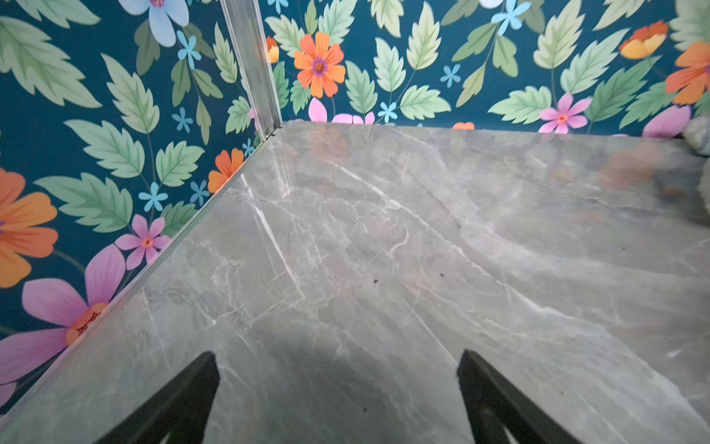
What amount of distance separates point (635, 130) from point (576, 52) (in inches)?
5.35

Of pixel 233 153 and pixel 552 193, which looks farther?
pixel 233 153

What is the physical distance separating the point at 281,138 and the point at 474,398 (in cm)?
40.3

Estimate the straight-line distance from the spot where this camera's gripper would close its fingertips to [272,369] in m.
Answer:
0.094

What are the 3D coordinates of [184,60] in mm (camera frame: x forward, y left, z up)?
(302, 194, 185)

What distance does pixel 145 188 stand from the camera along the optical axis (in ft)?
0.888

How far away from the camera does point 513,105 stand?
1.176 ft

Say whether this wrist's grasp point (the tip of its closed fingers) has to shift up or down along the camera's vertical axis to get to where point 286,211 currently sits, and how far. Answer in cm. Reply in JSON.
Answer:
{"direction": "up", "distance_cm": 6.3}

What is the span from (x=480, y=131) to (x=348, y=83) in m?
0.215

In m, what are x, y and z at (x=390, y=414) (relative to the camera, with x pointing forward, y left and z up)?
(0.144, -0.027, -0.104)

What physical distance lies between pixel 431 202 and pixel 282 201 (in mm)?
169

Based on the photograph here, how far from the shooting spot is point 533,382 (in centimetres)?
14.9

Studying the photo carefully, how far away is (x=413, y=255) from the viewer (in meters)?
0.221

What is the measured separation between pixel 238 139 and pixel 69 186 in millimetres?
205

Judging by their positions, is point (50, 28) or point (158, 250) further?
point (158, 250)

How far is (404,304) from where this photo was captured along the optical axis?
7.45 inches

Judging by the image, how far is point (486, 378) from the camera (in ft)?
0.261

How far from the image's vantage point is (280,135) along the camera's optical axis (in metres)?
0.419

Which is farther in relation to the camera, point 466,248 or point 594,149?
point 594,149

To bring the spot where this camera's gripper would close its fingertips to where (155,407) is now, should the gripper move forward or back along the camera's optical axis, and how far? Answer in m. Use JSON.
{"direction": "back", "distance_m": 0.036}

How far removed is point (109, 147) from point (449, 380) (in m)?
0.344

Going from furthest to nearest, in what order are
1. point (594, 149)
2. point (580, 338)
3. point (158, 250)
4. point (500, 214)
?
point (594, 149) > point (158, 250) > point (500, 214) > point (580, 338)

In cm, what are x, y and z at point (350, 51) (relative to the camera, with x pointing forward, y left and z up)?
(36.7, -1.0, 23.8)

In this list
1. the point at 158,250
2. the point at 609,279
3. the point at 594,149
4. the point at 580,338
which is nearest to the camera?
the point at 580,338

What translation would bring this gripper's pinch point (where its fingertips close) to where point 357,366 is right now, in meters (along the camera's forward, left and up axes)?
(0.067, -0.008, -0.038)

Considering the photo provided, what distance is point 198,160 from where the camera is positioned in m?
0.327

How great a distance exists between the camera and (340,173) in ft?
1.054
